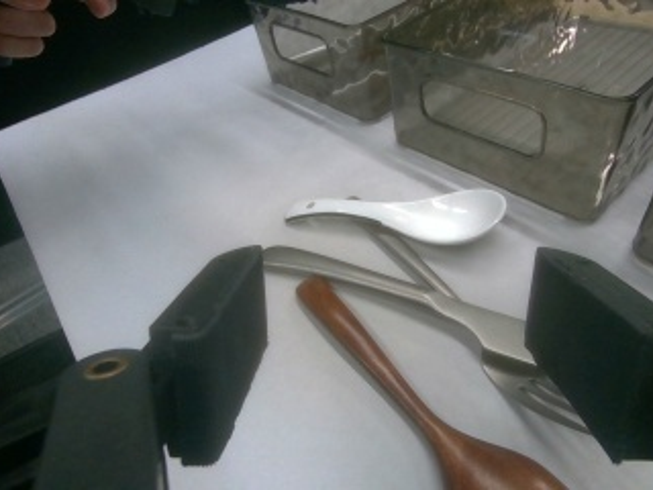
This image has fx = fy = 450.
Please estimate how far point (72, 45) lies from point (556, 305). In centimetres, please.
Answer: 131.5 centimetres
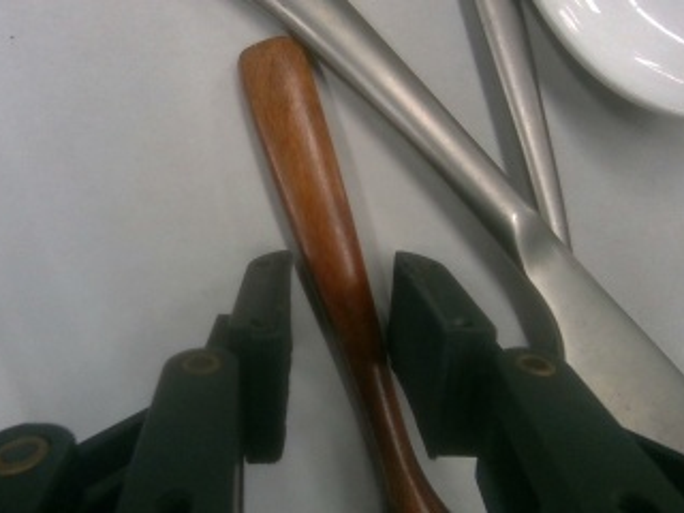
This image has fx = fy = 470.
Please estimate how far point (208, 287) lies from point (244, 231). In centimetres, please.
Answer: 1.6 centimetres
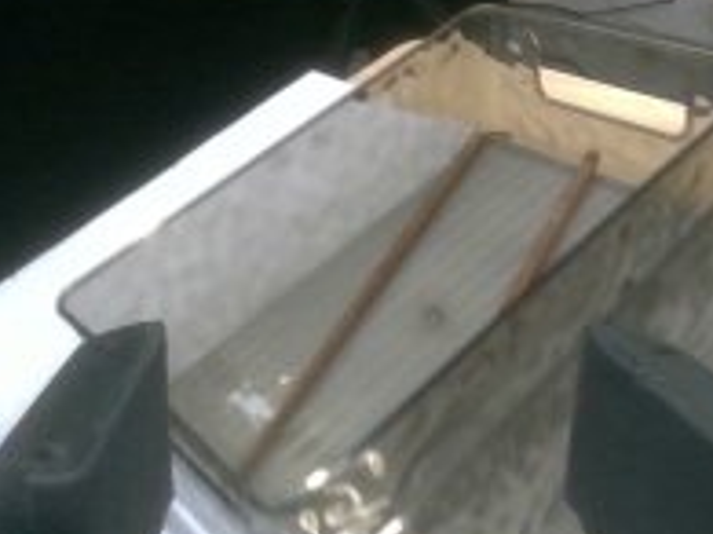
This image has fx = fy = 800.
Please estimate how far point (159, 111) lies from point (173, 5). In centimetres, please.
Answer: 18.7 centimetres
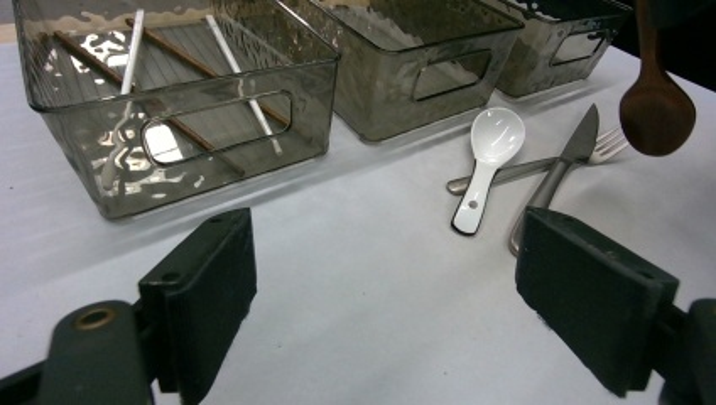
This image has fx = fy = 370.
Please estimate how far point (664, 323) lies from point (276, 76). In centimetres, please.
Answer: 19.4 centimetres
